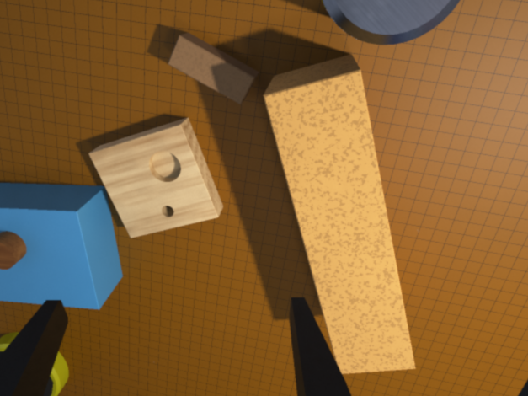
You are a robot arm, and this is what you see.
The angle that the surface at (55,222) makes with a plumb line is 90 degrees.
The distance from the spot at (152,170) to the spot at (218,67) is 9.9 centimetres.
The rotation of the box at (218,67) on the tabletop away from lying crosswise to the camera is 29 degrees.
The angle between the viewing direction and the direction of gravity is 26 degrees.
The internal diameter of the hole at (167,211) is 1.0 centimetres.
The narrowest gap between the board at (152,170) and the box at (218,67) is 3.6 centimetres.
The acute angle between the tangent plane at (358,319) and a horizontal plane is 0 degrees.
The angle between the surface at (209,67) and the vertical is 90 degrees.
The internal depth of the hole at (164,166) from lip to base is 0.8 centimetres.
